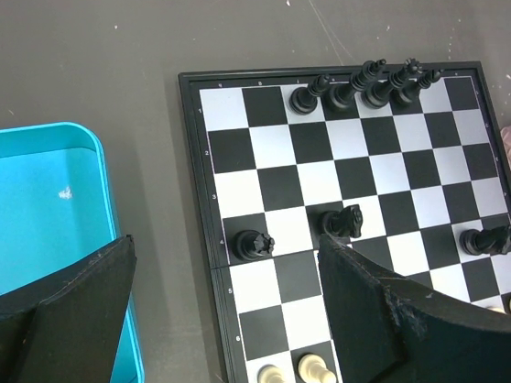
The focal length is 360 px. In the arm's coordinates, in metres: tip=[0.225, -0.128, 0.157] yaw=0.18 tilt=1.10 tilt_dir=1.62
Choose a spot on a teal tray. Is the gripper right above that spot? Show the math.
Teal tray: at (7, 226)
Spot straight below the gripper: (182, 260)
Gap right in the image: about -0.129 m
Gap up in the image: about 0.021 m
Image right, in the arm's axes = (cos(yaw), sin(yaw)) = (cos(0.18), sin(0.18)) = (0.984, 0.179)
Image up, in the arm's axes = (-sin(yaw), cos(yaw)) = (-0.179, 0.984)
Move = gap right * image right + gap up * image up = -0.129 * (0.984, 0.179) + 0.021 * (-0.179, 0.984) = (-0.131, -0.002) m
New position = tip + move = (0.225, -0.128) + (-0.131, -0.002) = (0.094, -0.130) m
Distance to move = sqrt((-0.131)^2 + (-0.002)^2) = 0.131 m
Lined up (within 0.02 m)? 0.131 >= 0.02, so no
